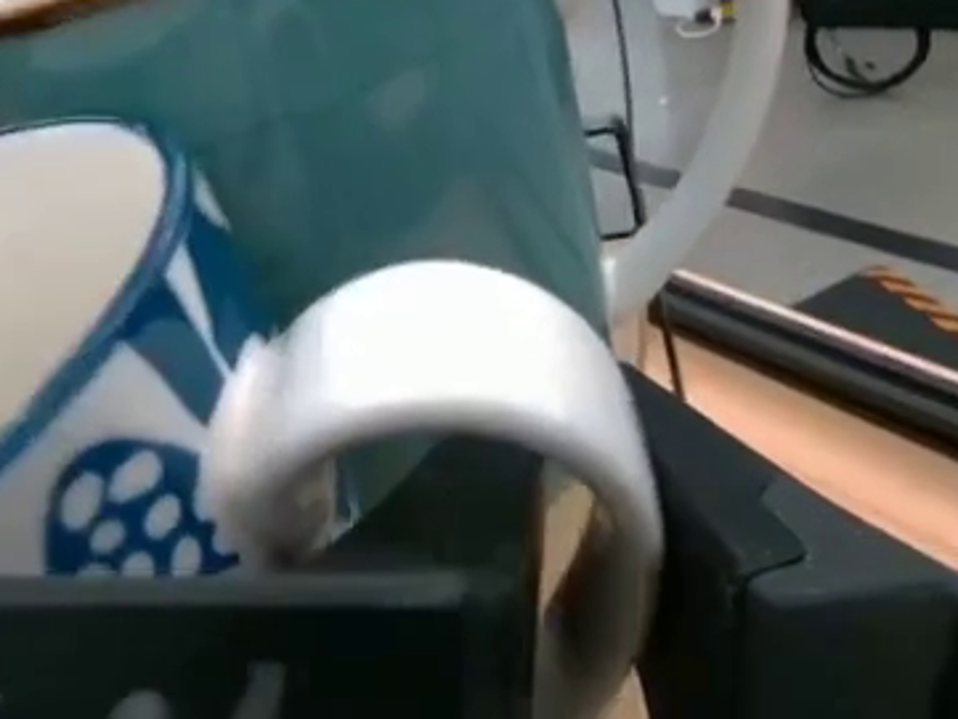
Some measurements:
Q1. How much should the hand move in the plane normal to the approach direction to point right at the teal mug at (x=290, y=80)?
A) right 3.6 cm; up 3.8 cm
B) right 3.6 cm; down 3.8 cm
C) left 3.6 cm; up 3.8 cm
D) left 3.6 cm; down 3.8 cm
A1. C)

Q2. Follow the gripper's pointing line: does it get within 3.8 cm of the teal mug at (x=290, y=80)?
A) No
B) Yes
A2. A)

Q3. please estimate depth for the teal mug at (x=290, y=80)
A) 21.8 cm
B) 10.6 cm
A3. B)

